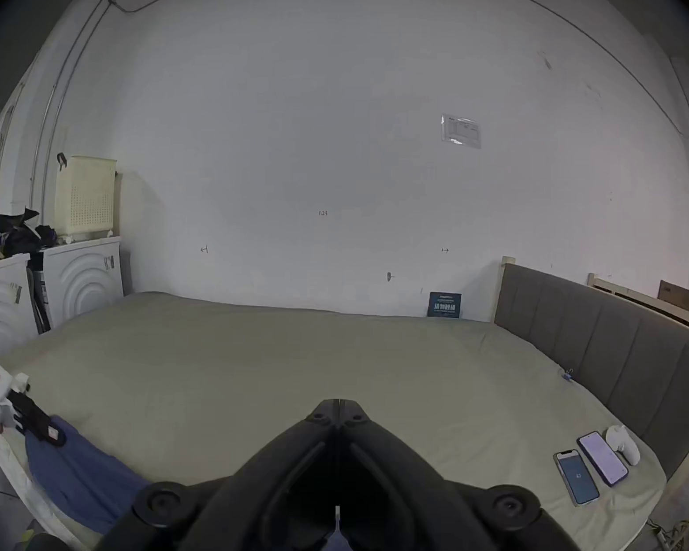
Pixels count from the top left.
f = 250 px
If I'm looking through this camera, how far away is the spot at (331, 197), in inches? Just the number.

45.4

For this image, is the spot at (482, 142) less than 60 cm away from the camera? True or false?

False.

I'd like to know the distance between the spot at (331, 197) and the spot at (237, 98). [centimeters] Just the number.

79.1

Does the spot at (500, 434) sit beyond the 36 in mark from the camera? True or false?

False.

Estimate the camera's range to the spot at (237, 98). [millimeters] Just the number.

1067

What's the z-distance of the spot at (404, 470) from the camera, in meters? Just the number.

0.055

